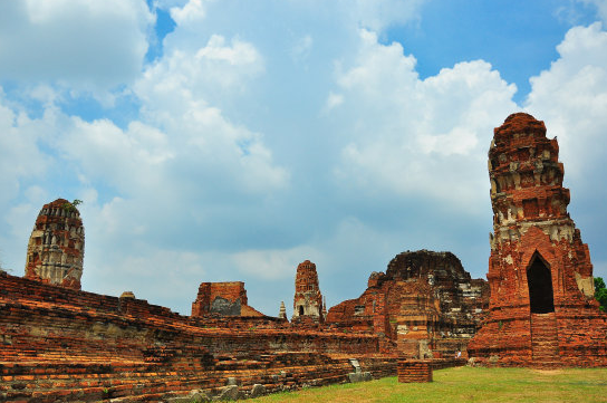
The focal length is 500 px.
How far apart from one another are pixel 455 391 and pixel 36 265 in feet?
60.6

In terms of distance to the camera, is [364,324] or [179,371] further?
[364,324]

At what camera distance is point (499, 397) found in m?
8.23

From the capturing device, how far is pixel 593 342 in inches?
560

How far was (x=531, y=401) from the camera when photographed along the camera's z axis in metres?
7.73

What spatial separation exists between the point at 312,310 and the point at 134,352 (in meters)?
21.5

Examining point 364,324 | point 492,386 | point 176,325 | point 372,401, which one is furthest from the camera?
point 364,324

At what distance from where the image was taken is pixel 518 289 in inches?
658

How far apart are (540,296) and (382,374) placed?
11034 mm

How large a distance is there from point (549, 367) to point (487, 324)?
10.1ft

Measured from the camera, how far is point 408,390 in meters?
9.64

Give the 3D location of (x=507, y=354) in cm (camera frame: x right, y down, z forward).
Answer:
(639, 480, 1556)

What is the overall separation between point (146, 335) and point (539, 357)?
1130cm

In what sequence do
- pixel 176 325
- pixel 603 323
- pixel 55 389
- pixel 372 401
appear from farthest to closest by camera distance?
pixel 603 323 > pixel 176 325 > pixel 372 401 > pixel 55 389

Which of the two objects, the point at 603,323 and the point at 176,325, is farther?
the point at 603,323

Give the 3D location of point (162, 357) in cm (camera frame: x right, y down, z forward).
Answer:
(-210, 233, 737)

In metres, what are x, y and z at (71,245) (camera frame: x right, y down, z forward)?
(-10.08, 1.90, 21.67)

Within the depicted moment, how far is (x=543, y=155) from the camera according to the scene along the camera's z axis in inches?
685

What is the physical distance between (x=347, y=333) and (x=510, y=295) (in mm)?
6538

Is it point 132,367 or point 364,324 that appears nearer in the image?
point 132,367

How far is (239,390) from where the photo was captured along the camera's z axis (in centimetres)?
777

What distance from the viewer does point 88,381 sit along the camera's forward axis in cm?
601

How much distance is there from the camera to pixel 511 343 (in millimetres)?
15533
